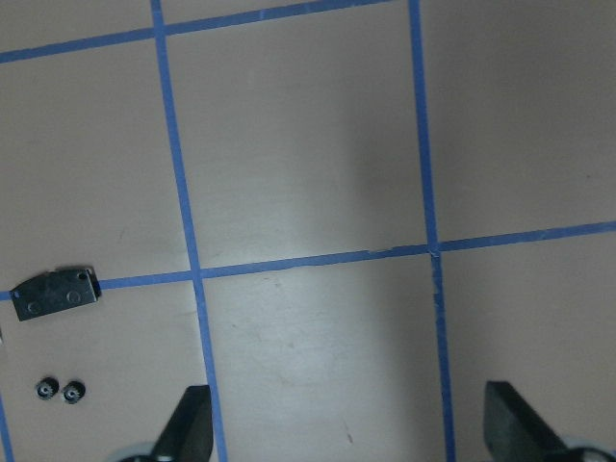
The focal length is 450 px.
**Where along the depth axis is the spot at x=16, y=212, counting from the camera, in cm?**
45.8 cm.

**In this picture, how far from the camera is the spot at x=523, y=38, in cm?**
40.9 cm from the camera.

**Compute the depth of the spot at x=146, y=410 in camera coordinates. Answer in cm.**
48.0 cm or so.

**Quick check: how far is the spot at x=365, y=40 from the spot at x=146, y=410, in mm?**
Roughly 439 mm.

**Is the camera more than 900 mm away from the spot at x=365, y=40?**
No.

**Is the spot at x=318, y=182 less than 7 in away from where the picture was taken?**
No.

